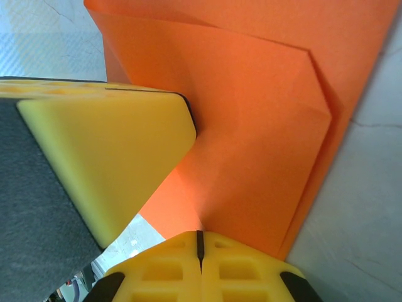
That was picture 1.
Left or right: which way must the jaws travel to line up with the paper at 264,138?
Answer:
right
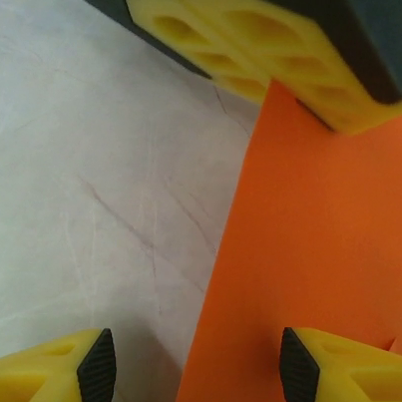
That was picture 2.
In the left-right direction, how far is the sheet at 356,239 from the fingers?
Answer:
right: 4.4 centimeters
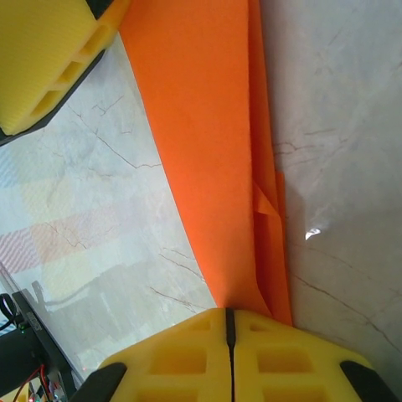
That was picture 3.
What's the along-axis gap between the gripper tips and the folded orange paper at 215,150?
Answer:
about 0.6 centimeters
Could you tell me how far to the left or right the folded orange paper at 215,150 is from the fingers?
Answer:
left: 0.4 centimeters
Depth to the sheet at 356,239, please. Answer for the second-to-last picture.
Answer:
about 10.8 centimeters
